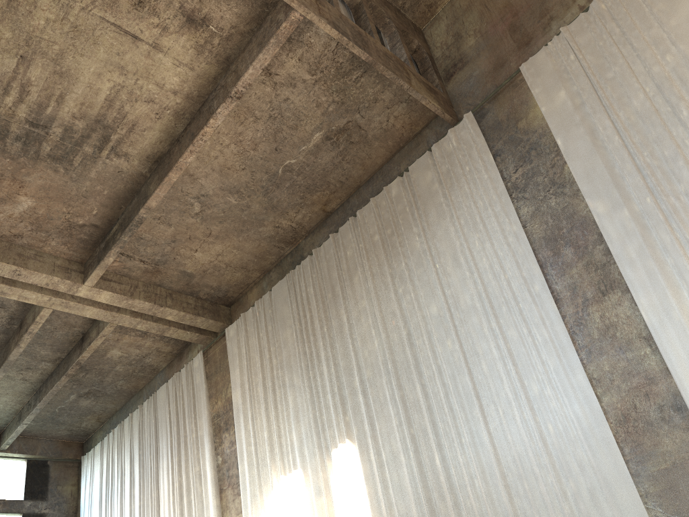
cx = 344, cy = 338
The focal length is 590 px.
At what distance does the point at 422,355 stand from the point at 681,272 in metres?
3.90

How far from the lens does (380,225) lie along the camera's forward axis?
11.1 m

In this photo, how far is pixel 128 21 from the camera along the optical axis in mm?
8398

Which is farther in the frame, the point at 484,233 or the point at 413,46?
the point at 413,46

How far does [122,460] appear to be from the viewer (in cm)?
1716

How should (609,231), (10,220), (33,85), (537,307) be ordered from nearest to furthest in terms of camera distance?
(609,231) < (537,307) < (33,85) < (10,220)

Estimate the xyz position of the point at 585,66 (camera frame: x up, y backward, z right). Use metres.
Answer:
(3.91, -8.50, 3.46)

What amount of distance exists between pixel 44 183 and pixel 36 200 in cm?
48

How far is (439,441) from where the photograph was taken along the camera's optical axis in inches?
355

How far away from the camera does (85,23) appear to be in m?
8.31

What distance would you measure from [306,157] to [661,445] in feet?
25.2

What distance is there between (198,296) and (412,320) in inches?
253

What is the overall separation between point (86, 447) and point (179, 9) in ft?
51.2

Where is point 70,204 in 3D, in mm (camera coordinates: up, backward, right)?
(2504, -11094, -5132)

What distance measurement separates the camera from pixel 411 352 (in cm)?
978

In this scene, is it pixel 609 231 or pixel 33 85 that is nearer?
pixel 609 231

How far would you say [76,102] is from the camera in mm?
9323

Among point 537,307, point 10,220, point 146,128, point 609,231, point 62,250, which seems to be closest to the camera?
point 609,231

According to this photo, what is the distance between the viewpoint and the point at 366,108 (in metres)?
10.4

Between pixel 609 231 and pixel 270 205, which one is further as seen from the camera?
pixel 270 205

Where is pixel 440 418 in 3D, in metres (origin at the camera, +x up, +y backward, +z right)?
(-1.22, -9.04, 1.47)

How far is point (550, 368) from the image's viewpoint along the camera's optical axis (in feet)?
26.0

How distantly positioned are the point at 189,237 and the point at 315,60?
472cm
